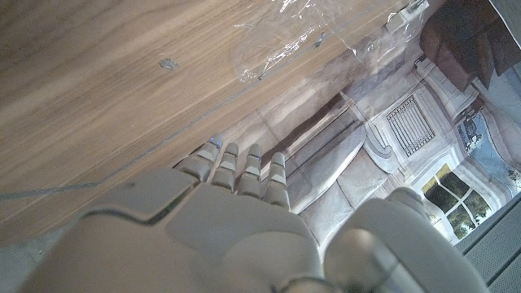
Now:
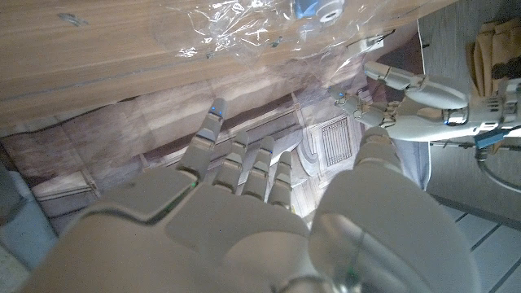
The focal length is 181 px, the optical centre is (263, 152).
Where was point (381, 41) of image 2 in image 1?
[425, 2]
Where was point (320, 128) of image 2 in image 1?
[384, 116]
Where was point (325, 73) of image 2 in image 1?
[369, 60]
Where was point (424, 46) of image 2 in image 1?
out of view
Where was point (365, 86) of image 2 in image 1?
[422, 55]
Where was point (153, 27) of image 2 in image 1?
[222, 55]
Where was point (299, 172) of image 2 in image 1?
[374, 172]
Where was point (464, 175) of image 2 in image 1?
out of view
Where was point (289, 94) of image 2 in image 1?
[337, 94]
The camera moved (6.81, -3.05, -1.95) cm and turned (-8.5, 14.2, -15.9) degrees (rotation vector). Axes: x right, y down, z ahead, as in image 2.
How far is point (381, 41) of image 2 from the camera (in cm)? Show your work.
Match in image 1: (425, 2)
Lens distortion: small, but non-square pixels can throw off triangulation
Depth by eye ≈ 82.2 cm
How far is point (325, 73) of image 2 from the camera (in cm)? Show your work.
Match in image 1: (369, 60)
Lens distortion: small, but non-square pixels can throw off triangulation
Depth by eye ≈ 80.4 cm
